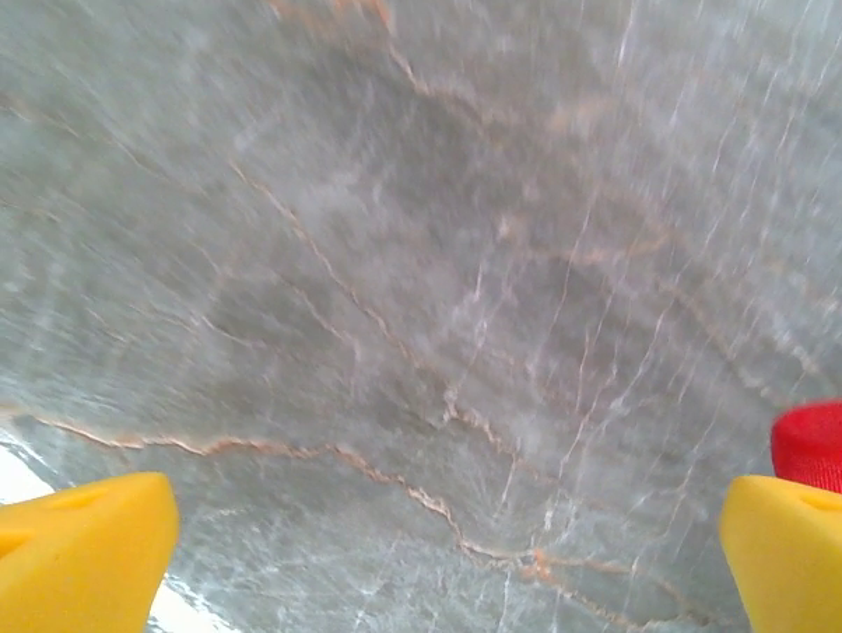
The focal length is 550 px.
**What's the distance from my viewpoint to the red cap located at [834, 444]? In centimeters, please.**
12.4 centimetres

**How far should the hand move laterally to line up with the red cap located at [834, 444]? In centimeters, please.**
right by 8.8 centimetres

